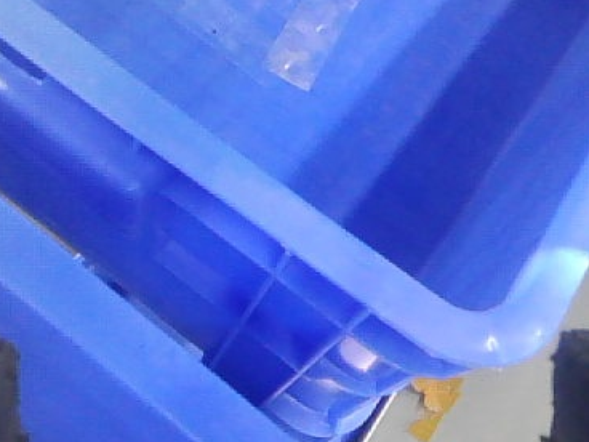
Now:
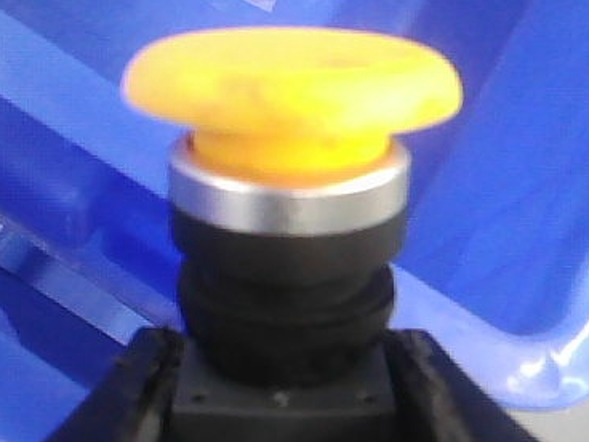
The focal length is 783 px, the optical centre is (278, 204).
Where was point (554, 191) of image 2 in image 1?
[520, 224]
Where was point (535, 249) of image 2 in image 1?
[498, 264]
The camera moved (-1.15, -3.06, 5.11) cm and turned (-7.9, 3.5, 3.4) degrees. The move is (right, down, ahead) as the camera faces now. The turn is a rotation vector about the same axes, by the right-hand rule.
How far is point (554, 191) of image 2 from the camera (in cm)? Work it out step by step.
Match in image 1: (520, 224)
Lens distortion: small
With the camera's turn undone = (520, 224) rotated by (7.9, -3.5, -3.4) degrees = (468, 103)
Shift in y = 103 - 191 = -88 px
Pixels from centre = 103 - 204 = -101 px
Depth = (focal length · move down - pixels from centre · move ahead) / shift = (783 · (-3.06) - (-101) · 5.11) / (-88) = (-2395.98 - (-516.11)) / (-88) = -1879.87 / (-88) = 21.4 cm
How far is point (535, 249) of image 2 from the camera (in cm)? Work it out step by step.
Match in image 1: (498, 264)
Lens distortion: small
With the camera's turn undone = (498, 264) rotated by (7.9, -3.5, -3.4) degrees = (447, 144)
Shift in y = 144 - 249 = -105 px
Pixels from centre = 144 - 204 = -60 px
Depth = (focal length · move down - pixels from centre · move ahead) / shift = (783 · (-3.06) - (-60) · 5.11) / (-105) = (-2395.98 - (-306.6)) / (-105) = -2089.38 / (-105) = 19.9 cm
